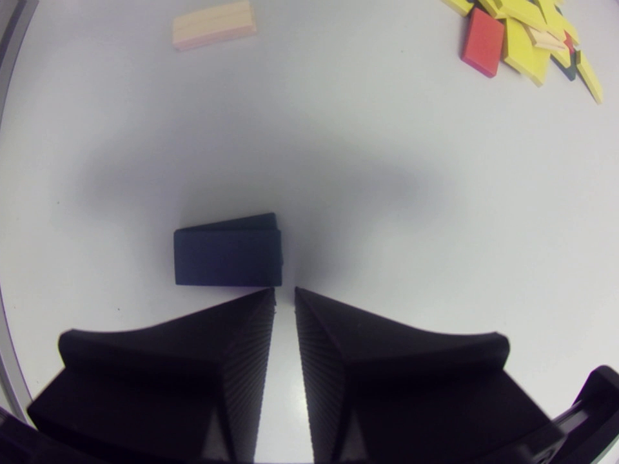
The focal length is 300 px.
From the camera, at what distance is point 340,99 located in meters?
0.121

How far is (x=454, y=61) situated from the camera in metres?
0.124

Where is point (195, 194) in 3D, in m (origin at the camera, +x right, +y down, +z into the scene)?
(-0.048, -0.015, 0.118)

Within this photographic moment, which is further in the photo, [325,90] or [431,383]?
[325,90]

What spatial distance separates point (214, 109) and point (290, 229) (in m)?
0.063

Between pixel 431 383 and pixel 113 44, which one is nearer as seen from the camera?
pixel 431 383

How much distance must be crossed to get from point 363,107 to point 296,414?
14.4cm

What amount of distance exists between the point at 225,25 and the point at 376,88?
0.076 meters

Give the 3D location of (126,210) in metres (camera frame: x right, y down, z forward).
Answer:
(-0.083, -0.009, 0.116)

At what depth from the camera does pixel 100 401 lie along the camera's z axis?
0.039 m

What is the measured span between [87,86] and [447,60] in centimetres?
19.6

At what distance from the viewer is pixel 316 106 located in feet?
0.394

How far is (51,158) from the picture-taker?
11.2 cm

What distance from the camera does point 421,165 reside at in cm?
12.3

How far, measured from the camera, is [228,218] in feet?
0.389

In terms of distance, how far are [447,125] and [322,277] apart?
9.2cm

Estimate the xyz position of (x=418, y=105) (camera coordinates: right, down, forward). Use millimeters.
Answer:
(52, -58, 123)

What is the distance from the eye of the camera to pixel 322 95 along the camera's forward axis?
120 mm

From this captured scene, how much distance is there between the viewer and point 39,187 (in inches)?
4.41

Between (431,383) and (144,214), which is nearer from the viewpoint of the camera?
(431,383)

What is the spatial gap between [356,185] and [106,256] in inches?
4.69
